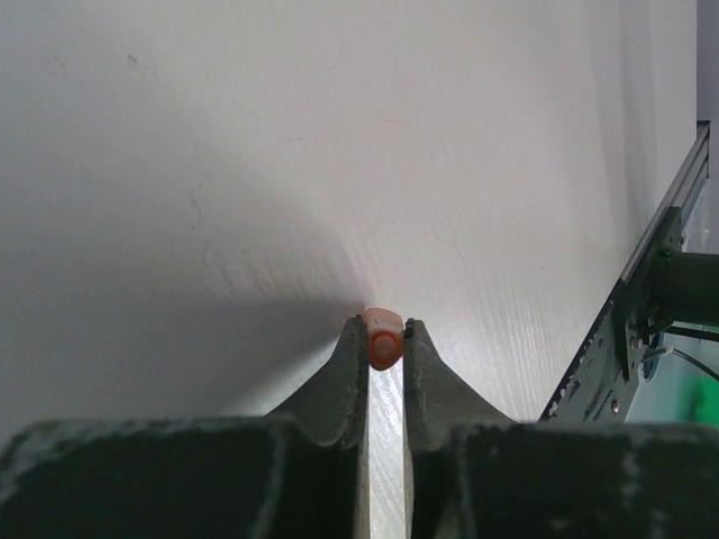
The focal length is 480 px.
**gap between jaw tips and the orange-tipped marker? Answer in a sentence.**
The orange-tipped marker is 0.9 centimeters away.

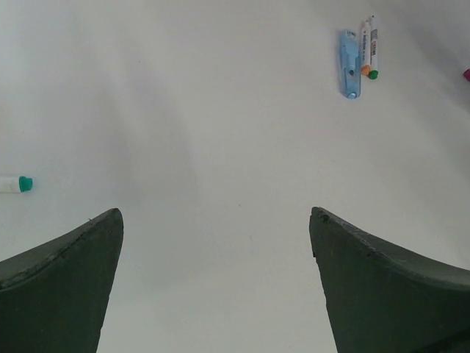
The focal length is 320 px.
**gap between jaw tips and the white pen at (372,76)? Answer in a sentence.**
The white pen at (372,76) is 35.9 centimeters away.

